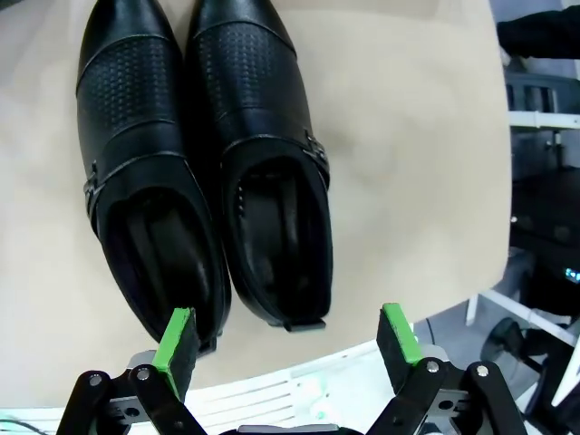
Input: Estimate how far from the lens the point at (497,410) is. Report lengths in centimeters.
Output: 6.9 cm.
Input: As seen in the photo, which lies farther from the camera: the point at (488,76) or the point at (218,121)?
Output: The point at (488,76).
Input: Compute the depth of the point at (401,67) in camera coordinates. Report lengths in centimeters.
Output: 28.7 cm.
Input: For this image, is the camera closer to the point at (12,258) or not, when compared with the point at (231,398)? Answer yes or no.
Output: Yes.
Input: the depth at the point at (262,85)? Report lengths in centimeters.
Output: 18.9 cm.
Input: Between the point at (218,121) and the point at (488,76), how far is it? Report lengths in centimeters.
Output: 34.3 cm.
